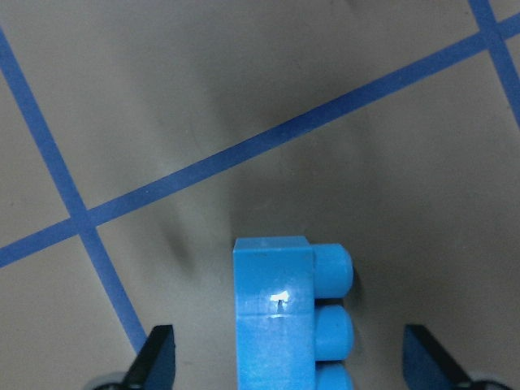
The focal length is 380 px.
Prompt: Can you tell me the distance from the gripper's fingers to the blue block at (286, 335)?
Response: 6 millimetres

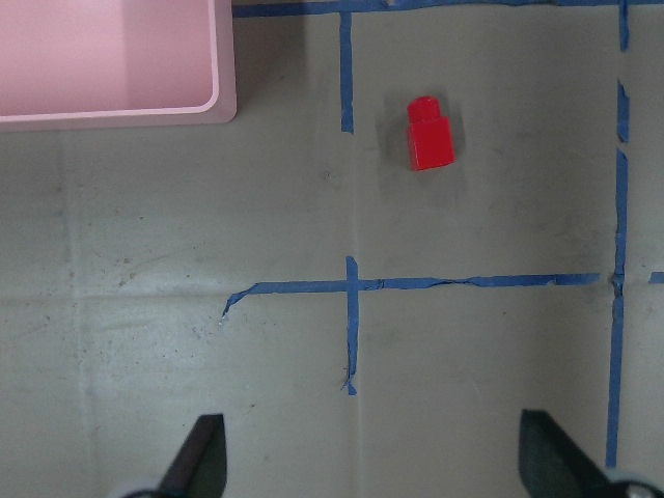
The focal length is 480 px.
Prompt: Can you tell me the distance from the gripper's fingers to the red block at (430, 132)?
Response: 281 millimetres

